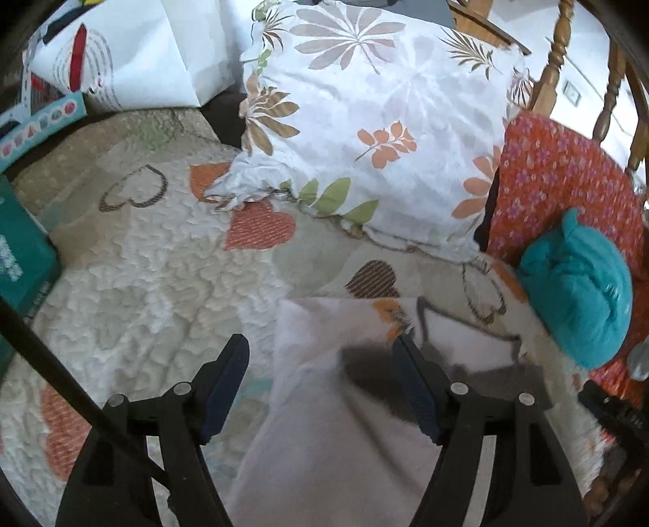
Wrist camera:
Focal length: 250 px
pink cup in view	0
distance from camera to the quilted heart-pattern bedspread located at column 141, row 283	199 millimeters
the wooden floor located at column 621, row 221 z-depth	no wooden floor visible
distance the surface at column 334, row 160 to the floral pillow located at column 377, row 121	80 millimeters
